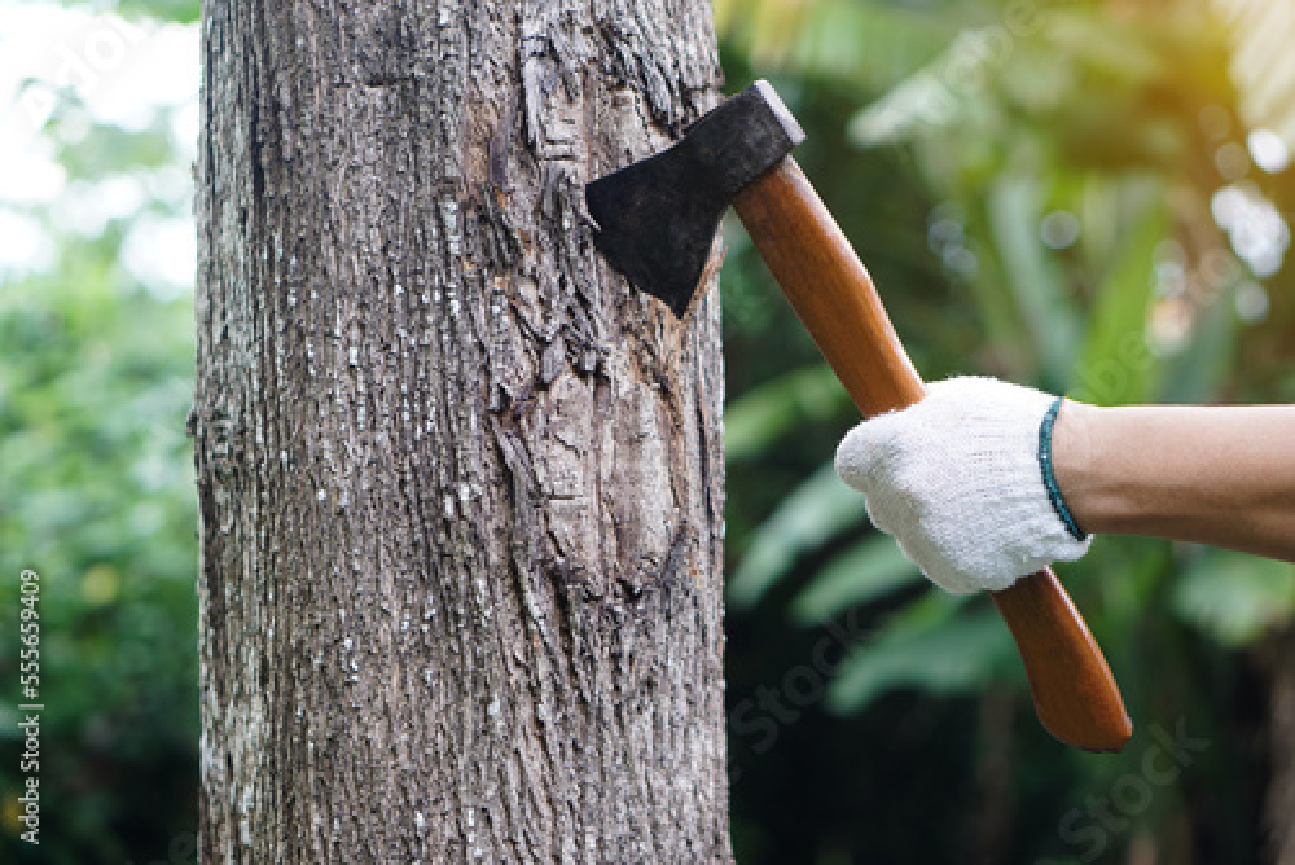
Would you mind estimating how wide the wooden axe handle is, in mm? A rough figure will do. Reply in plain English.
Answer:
The wooden axe handle is roughly 29 millimetres across.
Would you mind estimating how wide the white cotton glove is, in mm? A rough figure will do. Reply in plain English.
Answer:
The white cotton glove is roughly 105 millimetres across.
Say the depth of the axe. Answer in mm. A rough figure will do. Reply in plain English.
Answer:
The image puts the axe at a depth of 765 millimetres.
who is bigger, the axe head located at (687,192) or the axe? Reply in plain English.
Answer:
In reality, between the axe head located at (687,192) and the axe, the bigger object is the axe.
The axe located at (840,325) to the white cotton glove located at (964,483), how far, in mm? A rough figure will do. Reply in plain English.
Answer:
The axe located at (840,325) and the white cotton glove located at (964,483) are 104 millimetres apart.
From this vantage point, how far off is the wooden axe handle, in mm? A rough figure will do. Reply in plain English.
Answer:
The image puts the wooden axe handle at a depth of 769 millimetres.
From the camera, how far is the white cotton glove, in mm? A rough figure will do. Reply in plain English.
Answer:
The white cotton glove lies at roughly 738 millimetres from the camera.
